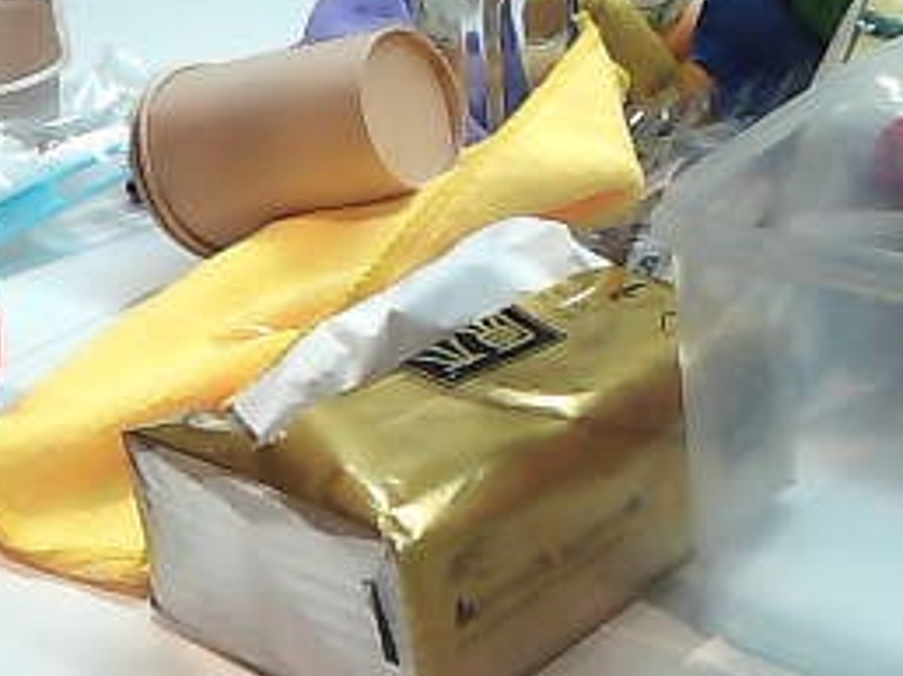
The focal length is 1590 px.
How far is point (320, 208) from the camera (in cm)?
54.0
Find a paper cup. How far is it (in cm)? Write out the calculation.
Pixel: (351, 120)
Opposite edges: (137, 179), (455, 81)
Span in pixels = √((455 - 137)² + (179 - 81)²) = 333 px
Actual span ≈ 11.7 cm
Depth = focal length · actual span / span in pixels = 1590 · 11.7 / 333 = 55.9 cm
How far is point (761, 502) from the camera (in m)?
0.34
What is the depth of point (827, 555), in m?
0.33
